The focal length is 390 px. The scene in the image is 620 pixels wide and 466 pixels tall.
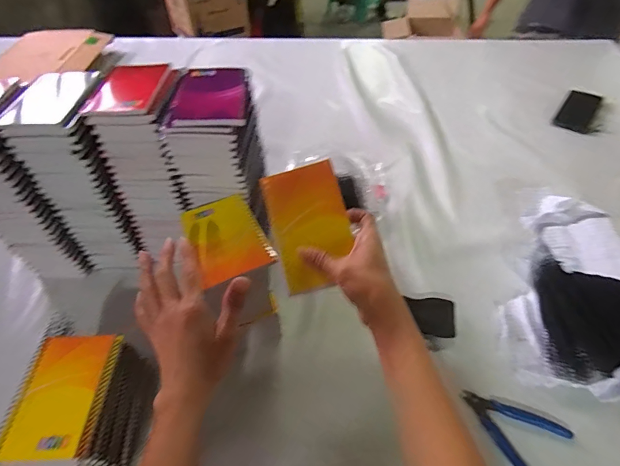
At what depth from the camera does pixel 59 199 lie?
0.525 m

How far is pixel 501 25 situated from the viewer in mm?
1537

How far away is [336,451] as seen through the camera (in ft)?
1.594

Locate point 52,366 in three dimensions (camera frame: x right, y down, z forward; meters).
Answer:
(-0.274, 0.142, 0.418)

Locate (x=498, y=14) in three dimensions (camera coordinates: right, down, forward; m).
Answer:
(0.734, -0.851, 1.528)

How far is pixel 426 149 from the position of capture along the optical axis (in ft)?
2.747

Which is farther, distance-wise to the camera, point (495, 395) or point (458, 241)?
point (458, 241)

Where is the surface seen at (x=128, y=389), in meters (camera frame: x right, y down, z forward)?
(-0.212, 0.182, 0.460)

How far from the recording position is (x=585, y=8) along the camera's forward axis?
51.94 inches

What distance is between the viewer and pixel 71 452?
0.365 m

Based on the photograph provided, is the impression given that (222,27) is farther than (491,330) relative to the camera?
Yes

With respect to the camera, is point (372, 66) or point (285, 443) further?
point (372, 66)

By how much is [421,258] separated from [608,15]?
1327 millimetres

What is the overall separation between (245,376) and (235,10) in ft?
5.095

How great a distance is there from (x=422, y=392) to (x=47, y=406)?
0.363m

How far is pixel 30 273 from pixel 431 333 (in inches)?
24.54

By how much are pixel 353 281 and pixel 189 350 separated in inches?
6.24

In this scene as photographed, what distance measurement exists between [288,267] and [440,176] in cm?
49.1

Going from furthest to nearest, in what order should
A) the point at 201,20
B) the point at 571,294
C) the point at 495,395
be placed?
the point at 201,20 > the point at 571,294 > the point at 495,395

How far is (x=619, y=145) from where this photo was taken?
2.667 feet

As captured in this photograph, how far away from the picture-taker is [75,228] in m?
0.569

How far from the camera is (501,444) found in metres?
0.447

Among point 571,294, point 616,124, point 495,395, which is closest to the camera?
point 495,395
